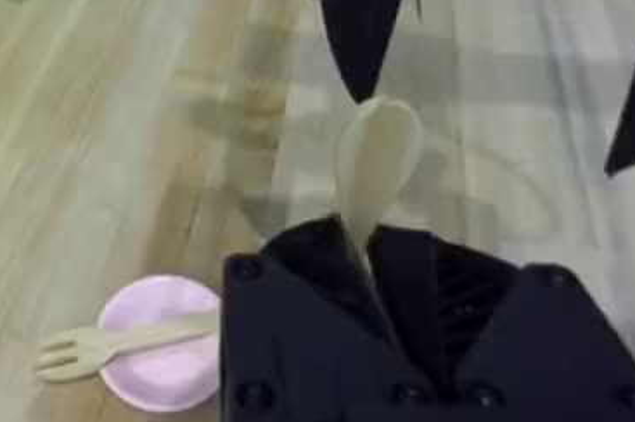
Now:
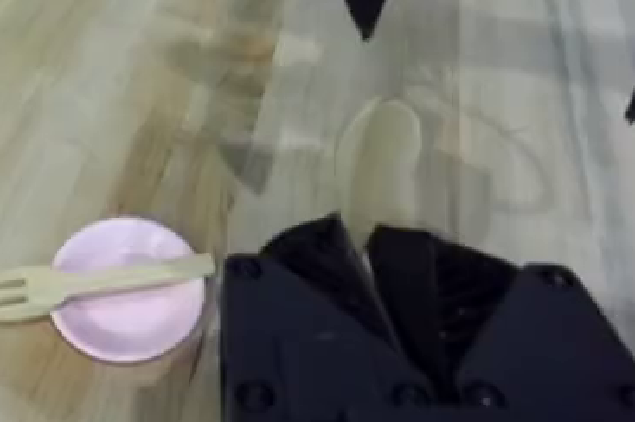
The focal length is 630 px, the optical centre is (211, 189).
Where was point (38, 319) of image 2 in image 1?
[88, 376]
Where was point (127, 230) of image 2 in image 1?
[162, 288]
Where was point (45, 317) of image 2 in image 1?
[95, 374]
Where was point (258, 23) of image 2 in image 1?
[269, 78]
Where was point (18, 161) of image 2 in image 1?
[59, 228]
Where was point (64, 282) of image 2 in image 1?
[110, 341]
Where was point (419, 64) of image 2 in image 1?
[423, 105]
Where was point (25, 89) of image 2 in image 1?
[60, 159]
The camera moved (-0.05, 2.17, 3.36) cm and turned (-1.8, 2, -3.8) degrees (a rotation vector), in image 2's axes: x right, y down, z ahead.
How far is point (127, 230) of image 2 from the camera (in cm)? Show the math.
In image 1: (162, 288)
Lens distortion: small
With the camera's turn undone = (162, 288) rotated by (1.8, -2, 3.8) degrees = (134, 264)
Disparity in y = 264 - 230 = 34 px
Pixels from centre = 264 - 189 = 75 px
Depth = (focal length · move down - pixels from centre · move ahead) / disparity = (630 · 2.17 - 75 · 3.36) / 34 = (1367.1 - 252) / 34 = 1115.1 / 34 = 32.8 cm
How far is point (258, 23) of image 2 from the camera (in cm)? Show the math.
In image 1: (269, 78)
Lens distortion: small
With the camera's turn undone = (269, 78) rotated by (1.8, -2, 3.8) degrees = (255, 61)
Disparity in y = 61 - 23 = 38 px
Pixels from centre = 61 - 189 = -128 px
Depth = (focal length · move down - pixels from centre · move ahead) / disparity = (630 · 2.17 - (-128) · 3.36) / 38 = (1367.1 - (-430.08)) / 38 = 1797.18 / 38 = 47.3 cm
